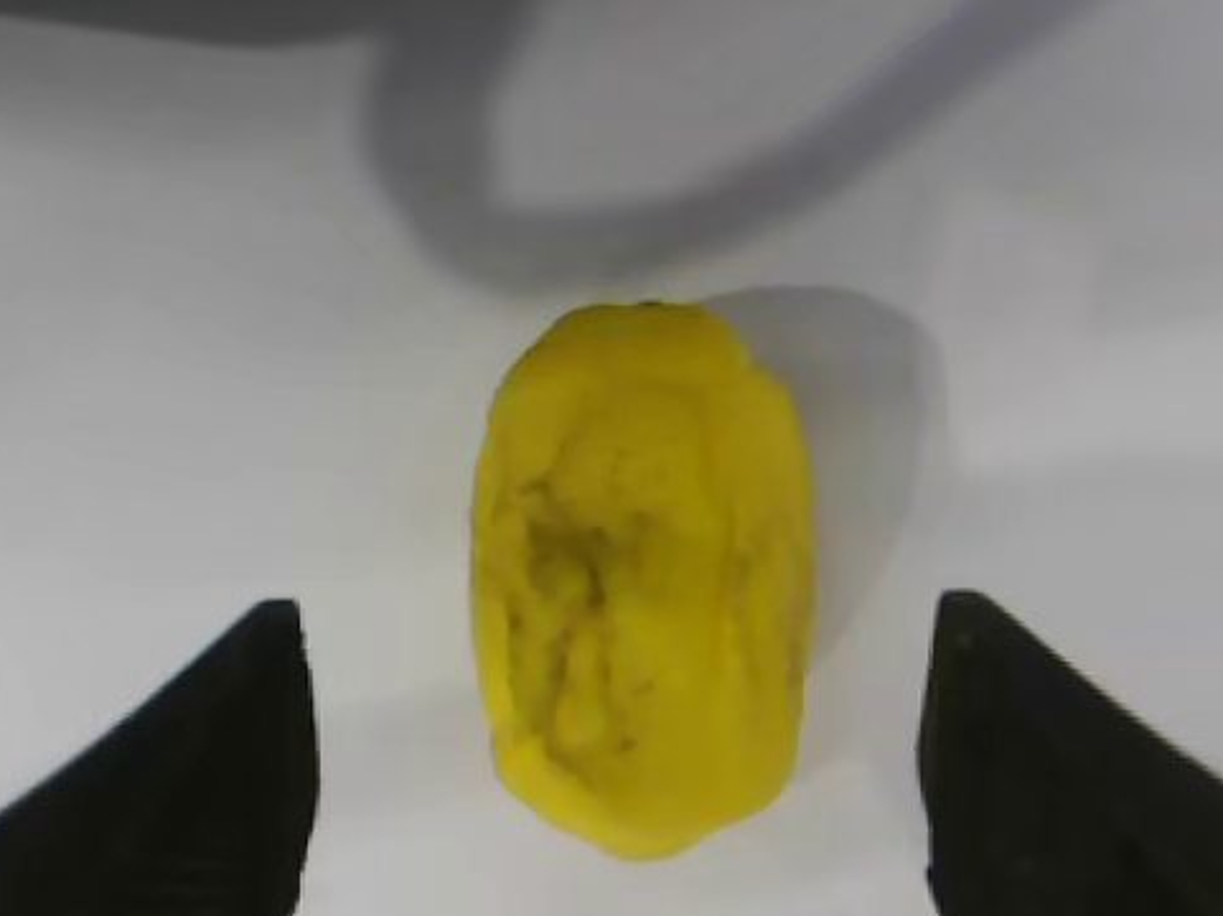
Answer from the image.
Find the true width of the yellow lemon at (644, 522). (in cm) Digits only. 4.2
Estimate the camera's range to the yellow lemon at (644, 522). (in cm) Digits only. 14.5
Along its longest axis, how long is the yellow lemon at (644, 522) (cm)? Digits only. 6.7
